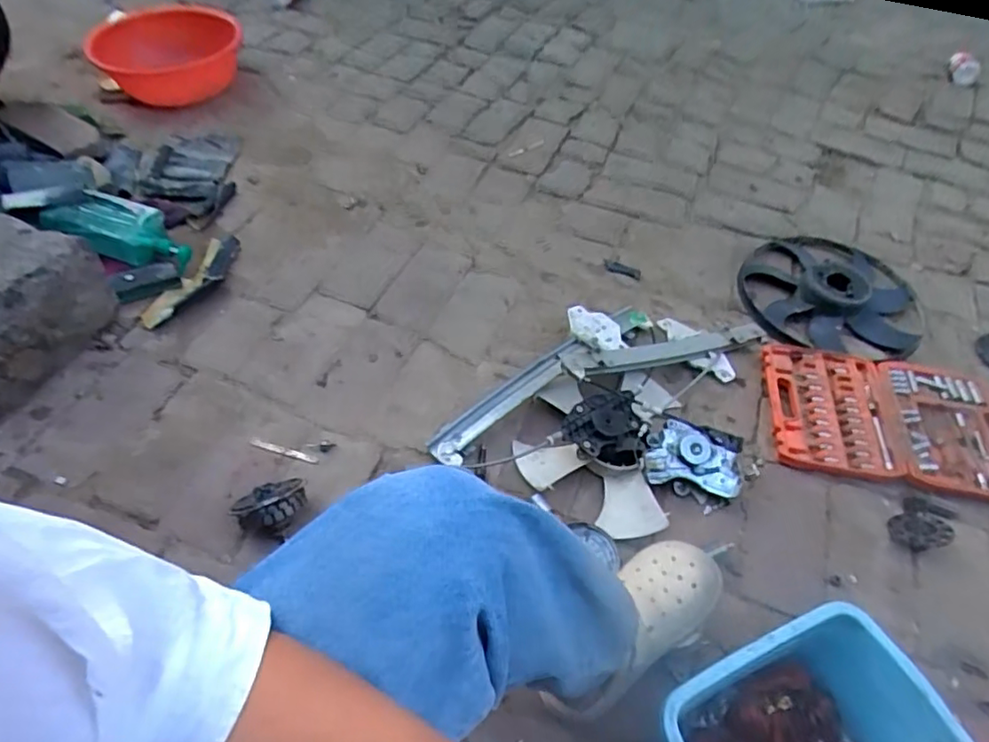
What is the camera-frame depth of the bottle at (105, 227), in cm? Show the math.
Opposite edges: (39, 212), (191, 257)
Physical size across the view ~ 31.5 cm
Apparent size = sqrt((191 - 39)**2 + (257 - 212)**2) = 159 px
Focal length ~ 600 px
Distance = focal length * physical size / apparent size = 600 * 31.5 / 159 = 118.9 cm
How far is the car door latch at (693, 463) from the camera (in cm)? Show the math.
Opposite edges: (643, 457), (743, 477)
Physical size across the view ~ 15.2 cm
Apparent size = sqrt((743 - 643)**2 + (477 - 457)**2) = 102 px
Distance = focal length * physical size / apparent size = 600 * 15.2 / 102 = 89.4 cm
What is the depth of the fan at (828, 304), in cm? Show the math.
Opposite edges: (735, 279), (921, 313)
Physical size across the view ~ 36.3 cm
Apparent size = sqrt((921 - 735)**2 + (313 - 279)**2) = 189 px
Distance = focal length * physical size / apparent size = 600 * 36.3 / 189 = 115.2 cm
